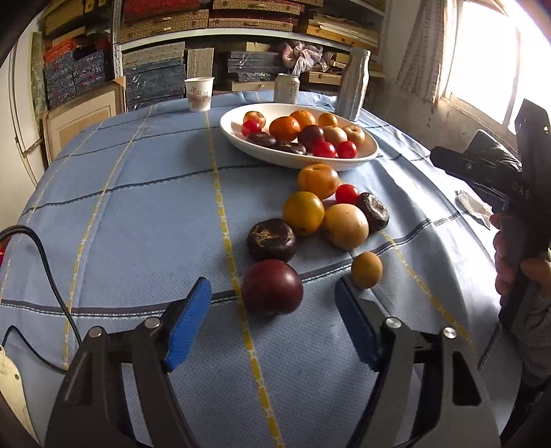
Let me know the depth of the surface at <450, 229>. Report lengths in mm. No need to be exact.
219 millimeters.
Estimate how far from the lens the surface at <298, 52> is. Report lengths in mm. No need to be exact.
1036 millimeters.
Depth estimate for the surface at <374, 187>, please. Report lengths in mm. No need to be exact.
270 millimeters.
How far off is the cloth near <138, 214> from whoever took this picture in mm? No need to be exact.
193 millimeters.
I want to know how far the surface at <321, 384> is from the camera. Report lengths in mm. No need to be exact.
105 millimeters.
